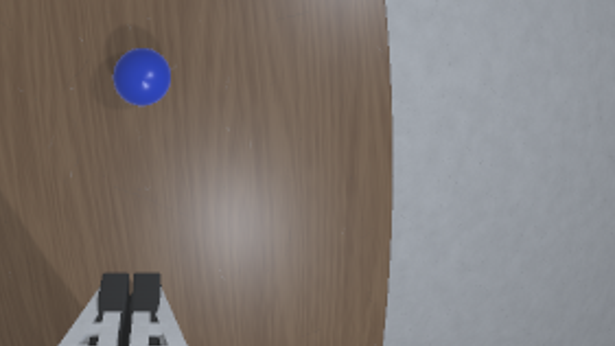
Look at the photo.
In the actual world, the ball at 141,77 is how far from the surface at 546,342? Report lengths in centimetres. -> 223.5
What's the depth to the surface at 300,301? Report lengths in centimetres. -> 43.4
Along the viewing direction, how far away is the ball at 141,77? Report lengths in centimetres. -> 30.0
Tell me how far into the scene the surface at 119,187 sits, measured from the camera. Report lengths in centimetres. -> 35.4
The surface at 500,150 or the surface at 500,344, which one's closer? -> surface at 500,150
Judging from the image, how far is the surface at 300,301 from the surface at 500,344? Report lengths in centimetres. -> 176.4
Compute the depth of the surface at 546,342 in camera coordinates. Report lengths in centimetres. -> 200.3
